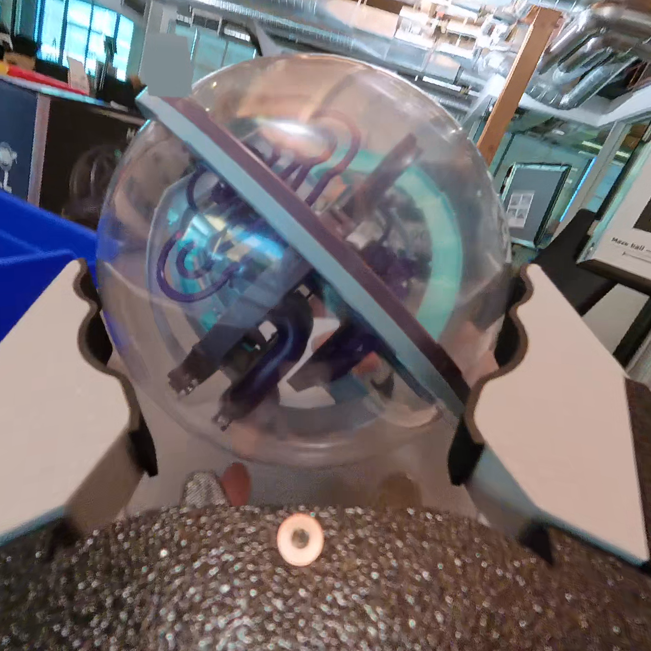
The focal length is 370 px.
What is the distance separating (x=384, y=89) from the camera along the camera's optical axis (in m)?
0.11

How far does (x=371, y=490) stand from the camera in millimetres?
268

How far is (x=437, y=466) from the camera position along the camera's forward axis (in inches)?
12.58

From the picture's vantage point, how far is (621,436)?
2.92 inches

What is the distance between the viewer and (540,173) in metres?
1.46

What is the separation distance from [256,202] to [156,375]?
6.5cm

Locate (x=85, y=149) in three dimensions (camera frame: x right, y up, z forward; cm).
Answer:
(-25.8, 19.1, 36.5)

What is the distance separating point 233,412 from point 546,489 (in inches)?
3.24

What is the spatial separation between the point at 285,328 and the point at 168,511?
0.198ft

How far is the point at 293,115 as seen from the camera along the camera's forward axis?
4.30 inches

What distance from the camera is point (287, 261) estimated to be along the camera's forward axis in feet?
0.33

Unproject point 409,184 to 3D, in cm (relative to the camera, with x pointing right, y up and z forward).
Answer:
(2.5, 4.4, 11.1)

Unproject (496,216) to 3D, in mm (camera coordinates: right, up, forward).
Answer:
(55, 36, 121)

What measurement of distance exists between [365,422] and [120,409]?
0.243 feet

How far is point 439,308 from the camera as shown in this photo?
112mm

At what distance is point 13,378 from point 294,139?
93 millimetres

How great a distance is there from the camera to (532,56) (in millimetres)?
3217
